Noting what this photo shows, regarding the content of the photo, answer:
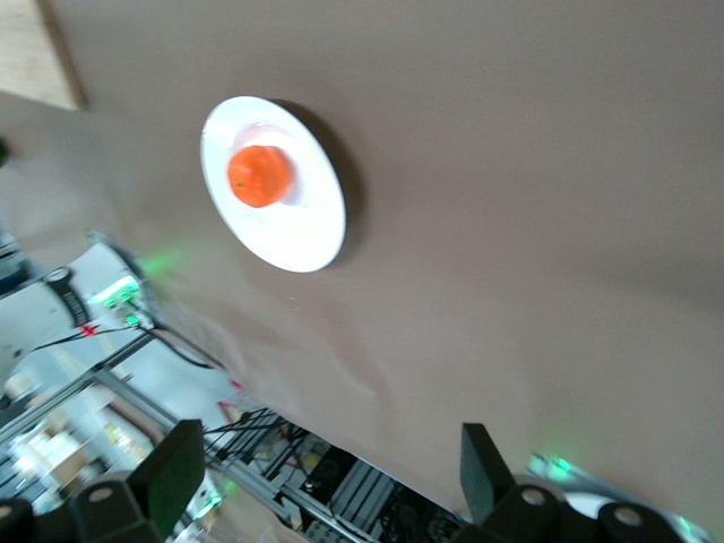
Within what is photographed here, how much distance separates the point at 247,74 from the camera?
19.68 inches

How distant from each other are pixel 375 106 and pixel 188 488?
1.241 ft

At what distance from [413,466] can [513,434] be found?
239 mm

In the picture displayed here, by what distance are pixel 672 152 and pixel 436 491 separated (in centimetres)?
63.2

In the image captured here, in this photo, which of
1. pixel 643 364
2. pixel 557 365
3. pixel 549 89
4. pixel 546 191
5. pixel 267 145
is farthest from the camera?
pixel 267 145

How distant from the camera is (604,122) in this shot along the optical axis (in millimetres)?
326

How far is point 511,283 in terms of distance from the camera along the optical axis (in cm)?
44.4

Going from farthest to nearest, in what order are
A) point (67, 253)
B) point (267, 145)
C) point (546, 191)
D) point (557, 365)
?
1. point (67, 253)
2. point (267, 145)
3. point (557, 365)
4. point (546, 191)

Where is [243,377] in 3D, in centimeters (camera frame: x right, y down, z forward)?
(-26.1, 22.4, 94.2)

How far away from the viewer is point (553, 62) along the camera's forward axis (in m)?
0.325

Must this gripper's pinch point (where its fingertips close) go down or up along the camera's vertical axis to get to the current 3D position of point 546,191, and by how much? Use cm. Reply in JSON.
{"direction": "up", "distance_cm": 13.0}

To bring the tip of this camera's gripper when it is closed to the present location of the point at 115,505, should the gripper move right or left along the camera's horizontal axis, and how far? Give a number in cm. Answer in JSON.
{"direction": "left", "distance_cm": 4.8}

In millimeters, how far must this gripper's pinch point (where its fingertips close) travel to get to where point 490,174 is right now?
304

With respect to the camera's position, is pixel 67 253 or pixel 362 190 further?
pixel 67 253

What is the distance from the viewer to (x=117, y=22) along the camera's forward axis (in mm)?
579

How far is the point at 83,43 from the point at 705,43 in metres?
0.762

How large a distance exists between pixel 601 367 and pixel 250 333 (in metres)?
0.591

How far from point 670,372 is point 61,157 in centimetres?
108.4

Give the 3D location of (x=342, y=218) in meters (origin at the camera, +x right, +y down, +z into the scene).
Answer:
(-0.025, -0.061, 0.488)

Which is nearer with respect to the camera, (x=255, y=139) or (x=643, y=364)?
(x=643, y=364)

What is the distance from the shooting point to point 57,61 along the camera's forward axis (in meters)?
0.688

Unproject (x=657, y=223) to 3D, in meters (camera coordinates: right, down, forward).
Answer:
(0.230, -0.039, 0.340)

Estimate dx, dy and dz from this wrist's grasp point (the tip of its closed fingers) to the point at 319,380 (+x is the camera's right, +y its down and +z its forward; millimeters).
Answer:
(-68, 127, 599)

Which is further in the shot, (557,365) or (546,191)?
(557,365)

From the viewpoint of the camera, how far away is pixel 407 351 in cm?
58.9

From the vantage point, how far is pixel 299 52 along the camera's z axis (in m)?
0.445

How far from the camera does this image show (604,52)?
0.304 m
